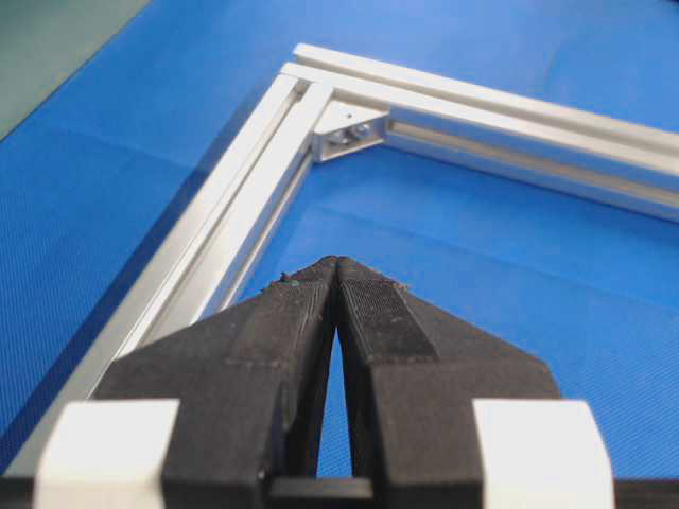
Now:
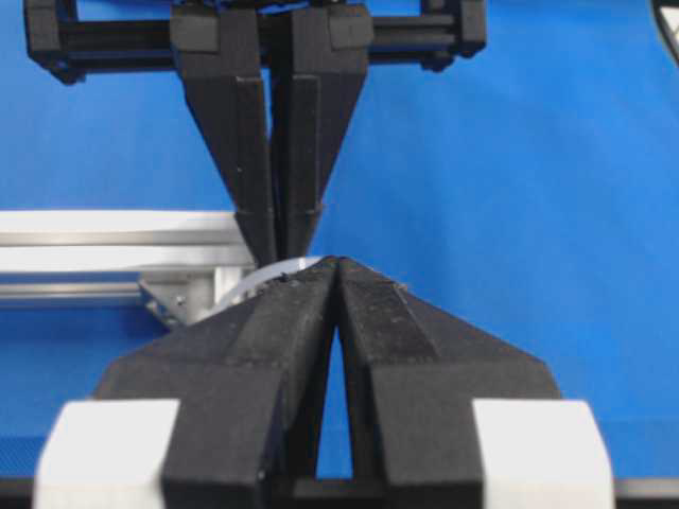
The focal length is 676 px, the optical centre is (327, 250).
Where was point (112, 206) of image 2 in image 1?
out of view
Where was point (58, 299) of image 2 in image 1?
[667, 207]
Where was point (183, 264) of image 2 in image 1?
out of view
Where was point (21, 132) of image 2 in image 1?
[607, 81]
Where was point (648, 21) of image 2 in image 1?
out of view
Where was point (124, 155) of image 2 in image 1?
out of view
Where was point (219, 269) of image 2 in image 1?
out of view
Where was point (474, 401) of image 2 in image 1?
on the gripper
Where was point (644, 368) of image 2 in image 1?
out of view
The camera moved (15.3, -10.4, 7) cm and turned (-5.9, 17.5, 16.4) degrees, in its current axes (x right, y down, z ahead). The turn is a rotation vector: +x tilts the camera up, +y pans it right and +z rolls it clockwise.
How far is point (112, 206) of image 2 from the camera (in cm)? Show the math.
Match in image 1: out of view, so can't triangulate
Estimated depth ≈ 31.3 cm
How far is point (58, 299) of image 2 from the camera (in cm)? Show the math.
Match in image 1: (667, 207)
Lens distortion: small
Without the rotation = (667, 207) rotated by (5.9, -17.5, -16.4) degrees = (410, 84)
Parallax in x = 410 − 58 = 352 px
Pixels from centre = 410 − 327 = 83 px
Depth = (focal length × move right − pixels from centre × move ahead) / parallax = (676 × 15.3 − 83 × 7) / 352 = (10342.8 − 581) / 352 = 9761.8 / 352 = 27.7 cm
